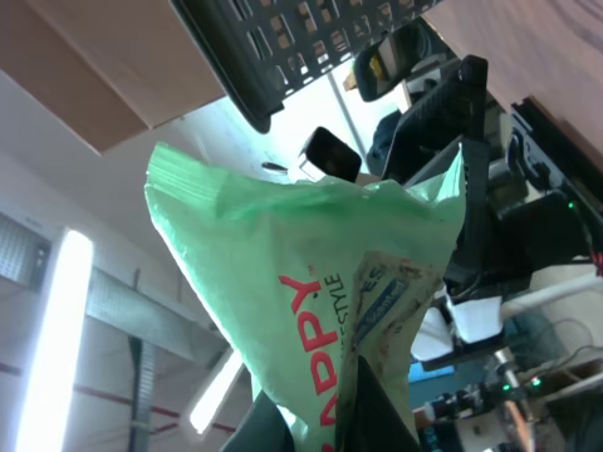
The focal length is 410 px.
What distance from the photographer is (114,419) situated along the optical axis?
7.696 feet

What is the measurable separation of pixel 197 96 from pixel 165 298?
7.331ft

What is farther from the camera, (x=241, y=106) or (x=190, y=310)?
(x=190, y=310)

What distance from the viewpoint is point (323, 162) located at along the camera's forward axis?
0.931 feet

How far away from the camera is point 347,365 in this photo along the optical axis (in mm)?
75

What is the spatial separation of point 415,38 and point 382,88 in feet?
0.831

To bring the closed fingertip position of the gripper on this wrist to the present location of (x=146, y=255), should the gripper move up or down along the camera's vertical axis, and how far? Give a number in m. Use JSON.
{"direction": "down", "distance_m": 0.160}

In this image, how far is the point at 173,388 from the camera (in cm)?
281.5

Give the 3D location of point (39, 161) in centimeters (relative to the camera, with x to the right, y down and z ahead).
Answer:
(-135.8, -33.7, 218.6)

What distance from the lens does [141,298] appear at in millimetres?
2634

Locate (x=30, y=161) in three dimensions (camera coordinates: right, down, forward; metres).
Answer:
(-1.401, -0.336, 2.185)

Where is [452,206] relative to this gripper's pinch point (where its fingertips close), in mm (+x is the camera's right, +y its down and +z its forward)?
(33, -39, 6)

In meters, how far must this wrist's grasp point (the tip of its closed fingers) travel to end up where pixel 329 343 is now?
0.024

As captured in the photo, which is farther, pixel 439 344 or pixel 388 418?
pixel 439 344

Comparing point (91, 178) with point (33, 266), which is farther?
point (91, 178)

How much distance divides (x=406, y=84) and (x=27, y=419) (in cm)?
208.8

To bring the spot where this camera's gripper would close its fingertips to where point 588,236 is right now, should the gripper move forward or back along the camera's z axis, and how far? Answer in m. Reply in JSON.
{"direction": "forward", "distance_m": 0.241}

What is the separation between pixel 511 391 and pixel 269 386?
1344mm

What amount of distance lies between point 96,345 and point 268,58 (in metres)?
2.456

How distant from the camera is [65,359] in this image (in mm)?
1754

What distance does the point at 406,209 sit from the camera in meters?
0.097

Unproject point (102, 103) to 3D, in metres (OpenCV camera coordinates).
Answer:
(-0.383, -0.237, 0.805)

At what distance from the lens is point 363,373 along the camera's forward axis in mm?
79

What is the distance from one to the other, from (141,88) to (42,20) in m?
0.176

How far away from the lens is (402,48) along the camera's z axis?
5.773 ft

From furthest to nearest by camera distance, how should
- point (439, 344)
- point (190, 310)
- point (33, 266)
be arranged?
point (190, 310) → point (33, 266) → point (439, 344)

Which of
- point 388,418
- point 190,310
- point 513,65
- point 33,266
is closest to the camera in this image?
point 388,418
